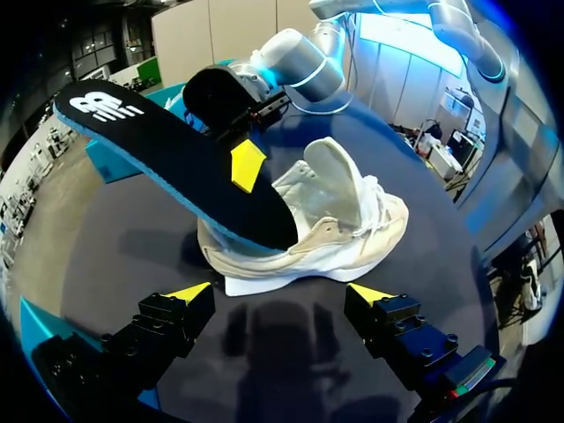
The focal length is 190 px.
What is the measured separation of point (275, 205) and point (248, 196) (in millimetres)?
32

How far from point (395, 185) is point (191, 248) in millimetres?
408

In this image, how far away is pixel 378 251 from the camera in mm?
209

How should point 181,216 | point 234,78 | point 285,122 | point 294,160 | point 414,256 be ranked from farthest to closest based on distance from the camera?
point 285,122
point 294,160
point 181,216
point 414,256
point 234,78

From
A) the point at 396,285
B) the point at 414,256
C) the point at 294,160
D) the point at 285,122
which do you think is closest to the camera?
the point at 396,285

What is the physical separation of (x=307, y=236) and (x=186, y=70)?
2630 mm

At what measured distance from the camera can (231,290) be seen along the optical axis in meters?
0.210

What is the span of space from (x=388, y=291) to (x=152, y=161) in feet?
0.960

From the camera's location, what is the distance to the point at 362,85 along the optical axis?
1644mm

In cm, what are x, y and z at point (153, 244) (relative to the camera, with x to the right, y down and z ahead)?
(-21.4, 4.8, 26.0)

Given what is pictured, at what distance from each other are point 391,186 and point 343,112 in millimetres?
387

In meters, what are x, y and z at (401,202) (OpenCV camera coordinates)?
(0.177, -0.020, 0.231)

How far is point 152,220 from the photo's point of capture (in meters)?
0.289

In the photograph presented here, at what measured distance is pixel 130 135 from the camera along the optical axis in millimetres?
71

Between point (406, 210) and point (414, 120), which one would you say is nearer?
point (406, 210)

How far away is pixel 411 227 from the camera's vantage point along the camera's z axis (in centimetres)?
27.9

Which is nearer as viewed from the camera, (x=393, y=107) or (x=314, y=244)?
(x=314, y=244)

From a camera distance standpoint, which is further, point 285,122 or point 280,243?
point 285,122

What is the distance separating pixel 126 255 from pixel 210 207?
28.0 cm

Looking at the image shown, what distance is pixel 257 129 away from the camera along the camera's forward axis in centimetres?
18.2

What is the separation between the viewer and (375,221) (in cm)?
19.5

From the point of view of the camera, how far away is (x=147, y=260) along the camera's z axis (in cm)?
24.2

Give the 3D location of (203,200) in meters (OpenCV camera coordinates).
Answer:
(-0.046, -0.009, 0.105)
